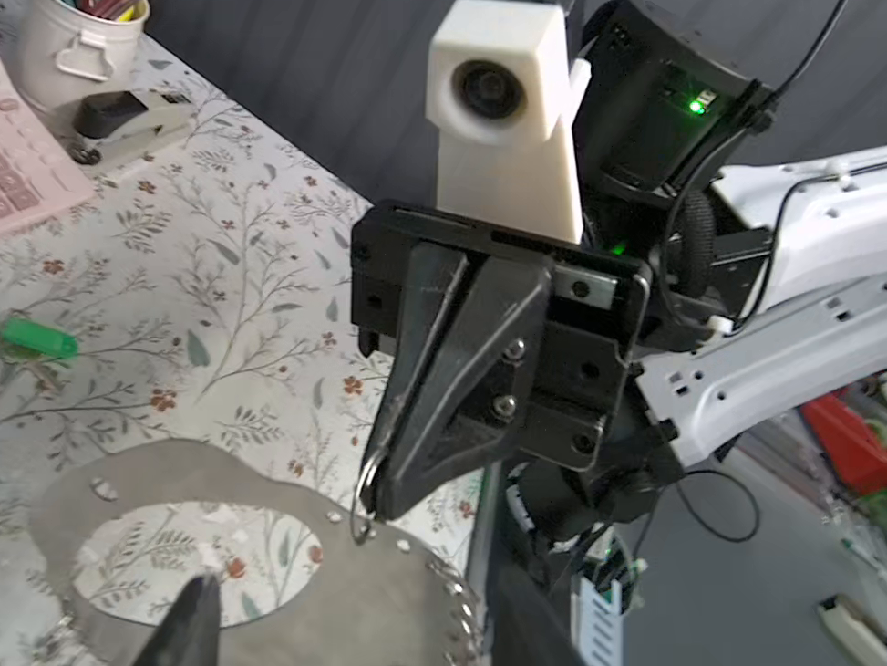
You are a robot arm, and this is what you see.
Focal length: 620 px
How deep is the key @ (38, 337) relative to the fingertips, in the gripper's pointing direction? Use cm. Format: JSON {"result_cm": 27.8}
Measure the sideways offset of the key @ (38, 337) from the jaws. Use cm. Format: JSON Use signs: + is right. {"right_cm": -20.1}
